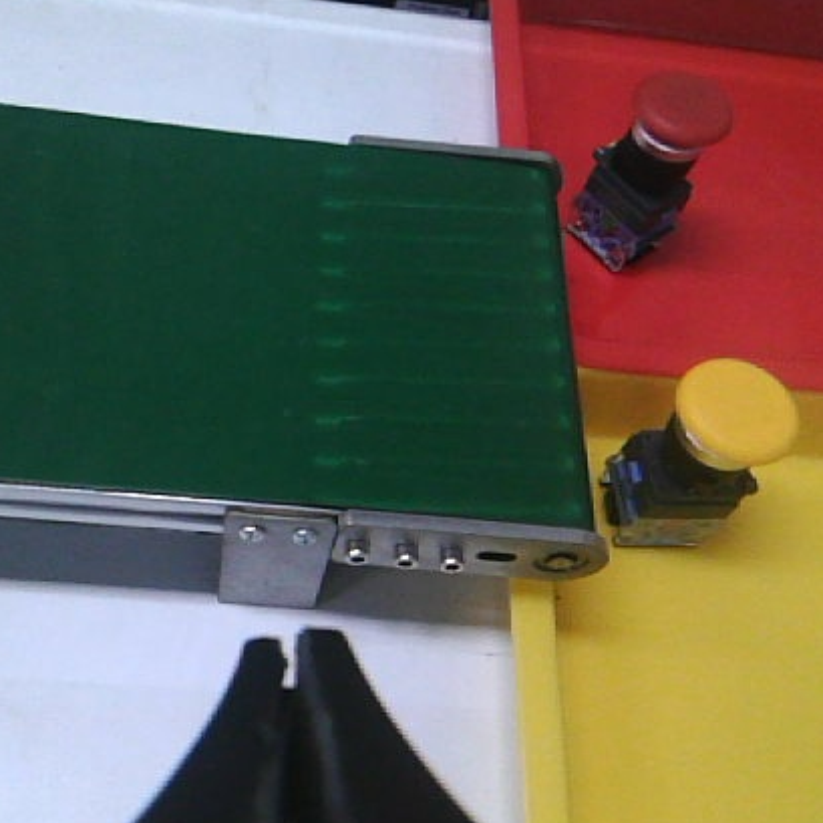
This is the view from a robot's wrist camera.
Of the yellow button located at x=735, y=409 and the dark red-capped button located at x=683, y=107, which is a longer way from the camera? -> The dark red-capped button
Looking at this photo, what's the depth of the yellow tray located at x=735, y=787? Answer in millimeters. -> Approx. 322 mm
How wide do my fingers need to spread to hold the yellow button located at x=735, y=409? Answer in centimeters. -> Approx. 3.6 cm
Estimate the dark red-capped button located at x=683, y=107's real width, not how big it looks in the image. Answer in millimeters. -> Approx. 35 mm
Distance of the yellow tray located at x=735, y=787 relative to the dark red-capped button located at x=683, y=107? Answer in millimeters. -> Approx. 241 mm
